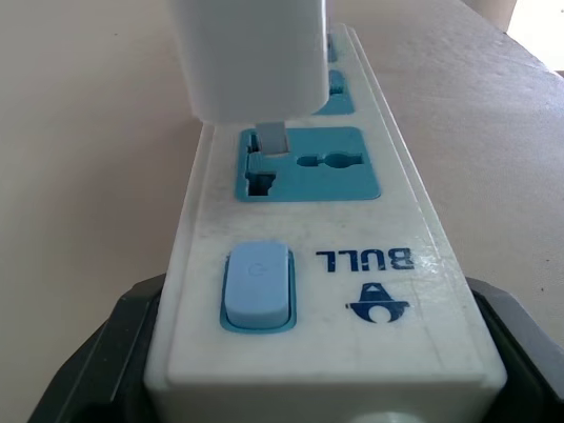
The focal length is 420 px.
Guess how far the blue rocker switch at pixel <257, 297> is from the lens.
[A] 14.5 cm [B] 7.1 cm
[B]
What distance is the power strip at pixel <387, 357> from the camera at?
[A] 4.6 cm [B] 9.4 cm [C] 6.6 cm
[C]
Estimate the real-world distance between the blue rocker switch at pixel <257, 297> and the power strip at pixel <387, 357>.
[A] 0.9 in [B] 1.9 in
[A]
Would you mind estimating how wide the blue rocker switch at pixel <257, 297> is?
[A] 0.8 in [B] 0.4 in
[B]
